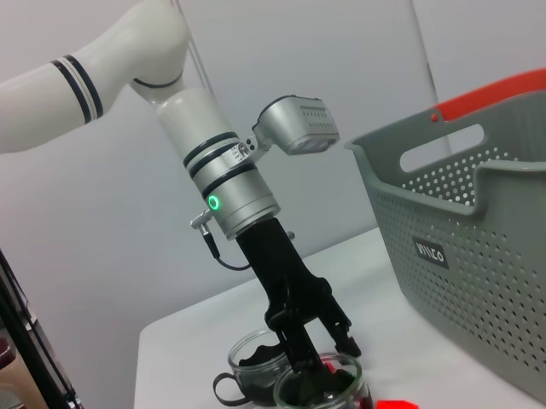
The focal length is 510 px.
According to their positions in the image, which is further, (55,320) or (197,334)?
(55,320)

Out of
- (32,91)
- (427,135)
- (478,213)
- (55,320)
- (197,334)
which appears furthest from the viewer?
(55,320)

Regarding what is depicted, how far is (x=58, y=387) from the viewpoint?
4.102 ft

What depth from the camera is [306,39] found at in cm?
81.0

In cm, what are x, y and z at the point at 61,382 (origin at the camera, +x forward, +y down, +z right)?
(126.0, 42.7, -52.3)

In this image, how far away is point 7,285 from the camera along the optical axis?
3.891ft

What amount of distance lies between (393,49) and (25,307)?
0.988 metres

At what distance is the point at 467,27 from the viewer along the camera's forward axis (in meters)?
0.849

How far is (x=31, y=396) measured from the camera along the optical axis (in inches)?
68.91

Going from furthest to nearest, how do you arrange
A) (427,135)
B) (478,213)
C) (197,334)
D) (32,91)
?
1. (197,334)
2. (427,135)
3. (32,91)
4. (478,213)

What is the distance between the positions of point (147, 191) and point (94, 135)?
0.113 metres

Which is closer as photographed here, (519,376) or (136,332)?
(519,376)

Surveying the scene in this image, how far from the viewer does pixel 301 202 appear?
86.6cm

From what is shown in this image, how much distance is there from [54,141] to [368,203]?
0.510 metres

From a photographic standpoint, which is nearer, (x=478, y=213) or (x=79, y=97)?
(x=478, y=213)

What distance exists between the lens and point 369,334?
56.6 centimetres

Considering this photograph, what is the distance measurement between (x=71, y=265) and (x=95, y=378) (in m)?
0.203

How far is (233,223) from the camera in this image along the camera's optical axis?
47.0 centimetres

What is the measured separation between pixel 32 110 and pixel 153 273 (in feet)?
1.491

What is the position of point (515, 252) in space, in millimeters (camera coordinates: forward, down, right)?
(334, 30, 152)

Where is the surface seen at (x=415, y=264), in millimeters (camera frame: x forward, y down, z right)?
(502, 57, 133)

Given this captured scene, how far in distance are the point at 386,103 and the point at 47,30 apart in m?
0.527

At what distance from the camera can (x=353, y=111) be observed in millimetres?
851
